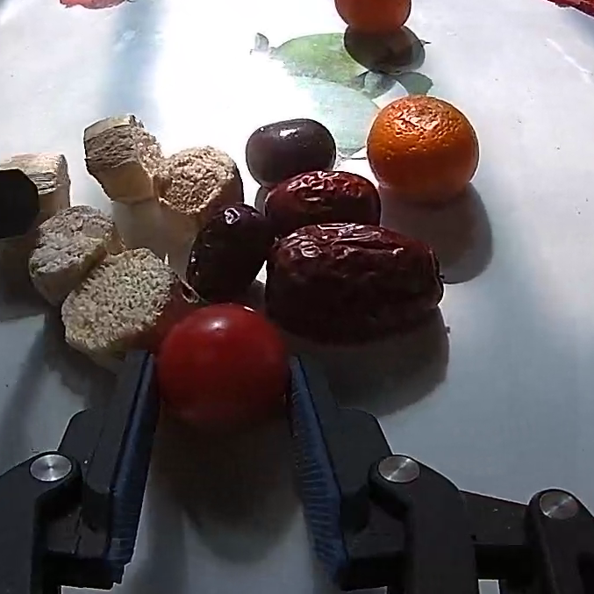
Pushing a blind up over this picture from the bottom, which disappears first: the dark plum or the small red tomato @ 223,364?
The small red tomato

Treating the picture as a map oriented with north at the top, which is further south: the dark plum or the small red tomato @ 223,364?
The small red tomato

